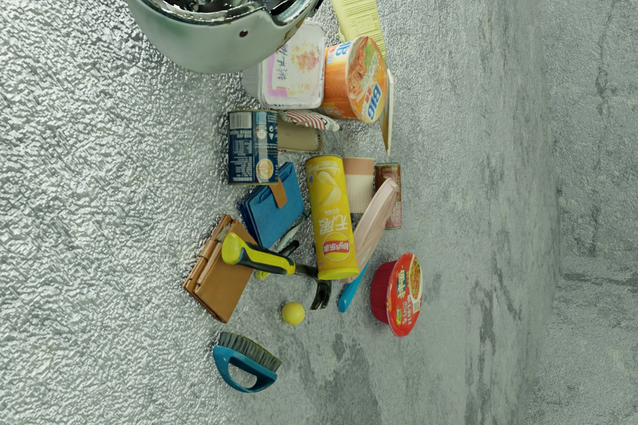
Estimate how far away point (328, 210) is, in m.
0.913
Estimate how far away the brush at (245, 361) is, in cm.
83.0
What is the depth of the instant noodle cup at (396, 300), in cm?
125.0
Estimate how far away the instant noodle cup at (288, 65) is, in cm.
84.9
